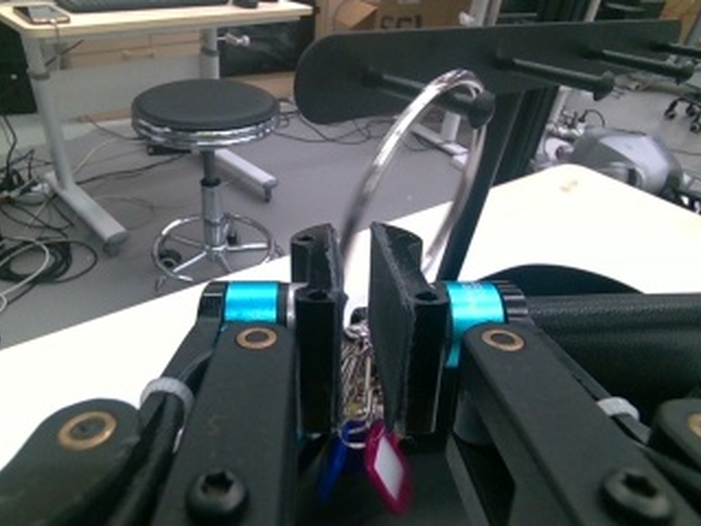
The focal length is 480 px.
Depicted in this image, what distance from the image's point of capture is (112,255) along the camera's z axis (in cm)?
137.3

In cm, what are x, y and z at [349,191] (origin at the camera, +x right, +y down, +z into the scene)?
(-0.8, -28.2, 189.5)

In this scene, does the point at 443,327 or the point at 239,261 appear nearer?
the point at 443,327

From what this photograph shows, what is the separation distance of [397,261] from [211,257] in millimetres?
1244

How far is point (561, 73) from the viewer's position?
16.5 centimetres

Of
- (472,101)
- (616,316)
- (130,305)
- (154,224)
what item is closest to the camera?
(472,101)

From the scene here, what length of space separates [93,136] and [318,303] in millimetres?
2300

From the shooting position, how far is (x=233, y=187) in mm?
1810

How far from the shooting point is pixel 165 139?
2.971 ft

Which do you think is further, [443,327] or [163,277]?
[163,277]

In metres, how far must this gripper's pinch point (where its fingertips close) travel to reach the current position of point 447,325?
0.033

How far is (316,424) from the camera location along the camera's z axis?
0.294 ft

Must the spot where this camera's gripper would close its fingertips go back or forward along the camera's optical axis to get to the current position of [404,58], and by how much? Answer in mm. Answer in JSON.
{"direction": "forward", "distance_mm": 35}

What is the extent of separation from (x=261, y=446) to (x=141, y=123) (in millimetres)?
999

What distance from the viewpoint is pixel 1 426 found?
0.757 ft

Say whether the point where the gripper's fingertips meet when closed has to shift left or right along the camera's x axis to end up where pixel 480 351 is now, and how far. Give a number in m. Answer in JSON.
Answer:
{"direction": "right", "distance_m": 0.019}

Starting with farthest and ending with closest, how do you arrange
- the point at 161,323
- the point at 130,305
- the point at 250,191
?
the point at 250,191 > the point at 130,305 > the point at 161,323

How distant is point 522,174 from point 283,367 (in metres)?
1.423

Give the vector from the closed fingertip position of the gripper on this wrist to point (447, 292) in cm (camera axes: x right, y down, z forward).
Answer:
(1.8, -0.2, -2.4)

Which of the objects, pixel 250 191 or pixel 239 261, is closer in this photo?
pixel 239 261

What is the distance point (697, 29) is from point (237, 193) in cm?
382.0

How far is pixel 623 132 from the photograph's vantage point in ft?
6.140

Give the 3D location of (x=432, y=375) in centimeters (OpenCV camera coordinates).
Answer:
(1.5, 2.1, 8.9)

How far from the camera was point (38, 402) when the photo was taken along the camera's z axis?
0.246 m

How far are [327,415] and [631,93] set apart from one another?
13.167 feet

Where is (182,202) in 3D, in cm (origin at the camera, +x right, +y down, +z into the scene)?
(-60.2, -21.6, 166.1)

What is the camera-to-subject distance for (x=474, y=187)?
0.781 feet
